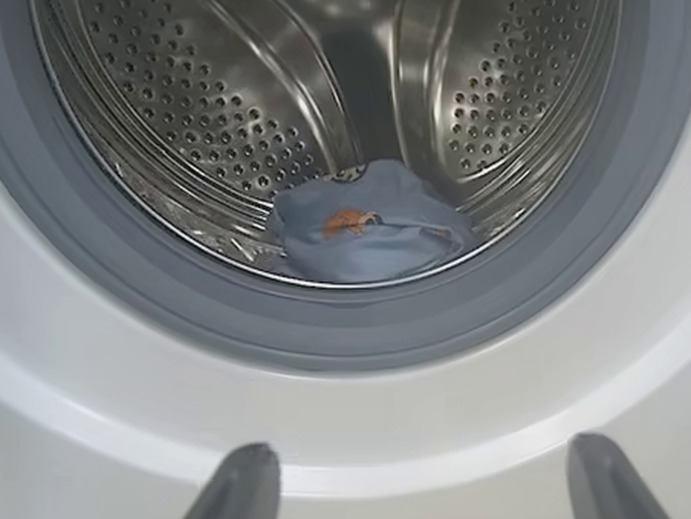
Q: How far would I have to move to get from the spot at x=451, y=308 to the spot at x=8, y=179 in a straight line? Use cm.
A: 21.0 cm
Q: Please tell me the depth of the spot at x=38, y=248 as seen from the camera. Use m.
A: 0.359 m
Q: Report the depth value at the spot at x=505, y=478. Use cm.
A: 40.3 cm
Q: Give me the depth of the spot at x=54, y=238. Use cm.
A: 35.6 cm
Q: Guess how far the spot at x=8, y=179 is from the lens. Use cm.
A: 34.3 cm
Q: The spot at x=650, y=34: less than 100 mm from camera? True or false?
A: false
